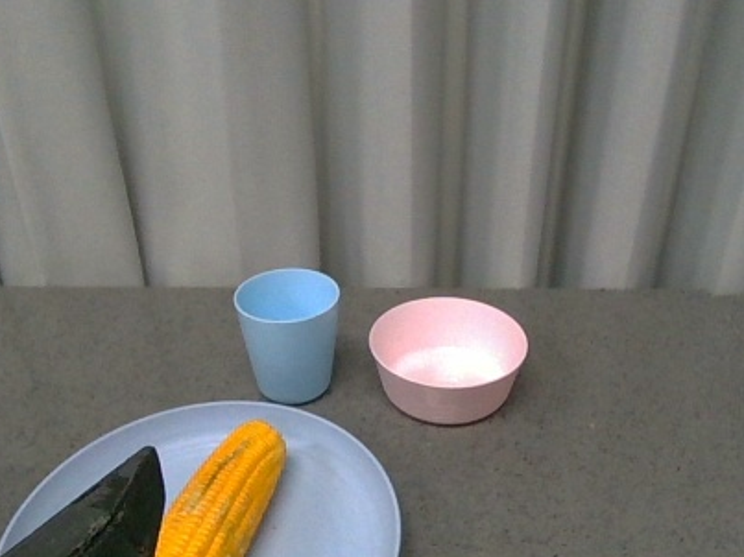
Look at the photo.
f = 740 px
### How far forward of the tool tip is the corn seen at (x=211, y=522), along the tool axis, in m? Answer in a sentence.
Projected onto the approach axis, the distance from the fingertips to the corn seen at (x=211, y=522) comes to 0.203 m.

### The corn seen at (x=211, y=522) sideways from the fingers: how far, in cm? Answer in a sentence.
The sideways correction needed to align the end effector with the corn seen at (x=211, y=522) is 10.4 cm to the left.

